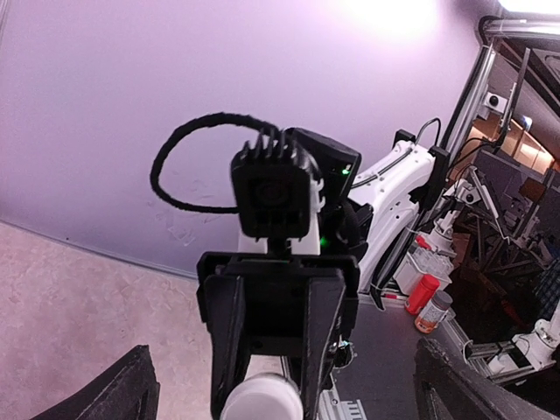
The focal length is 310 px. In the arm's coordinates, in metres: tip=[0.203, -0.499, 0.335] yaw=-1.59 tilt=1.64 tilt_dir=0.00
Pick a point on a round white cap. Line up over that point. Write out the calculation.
Round white cap: at (267, 395)
Where the gripper would land: (268, 392)
Offset right in the picture ≈ 0.000 m
Offset up in the picture ≈ -0.001 m
Picture right, in the arm's axes = (cos(yaw), sin(yaw)) = (cos(-1.59), sin(-1.59)) = (-0.019, -1.000)
Picture up, in the arm's axes = (-sin(yaw), cos(yaw)) = (1.000, -0.019)
Move = offset right × picture right + offset up × picture up = 0.000 × (-0.019, -1.000) + (-0.001) × (1.000, -0.019) = (-0.001, 0.000) m
Goal = tip + move = (0.203, -0.499) + (-0.001, 0.000) = (0.202, -0.499) m
Distance to move = √((-0.001)² + 0.000²) = 0.001 m
Lined up before the move (within 0.02 m)? 0.001 < 0.02, so yes
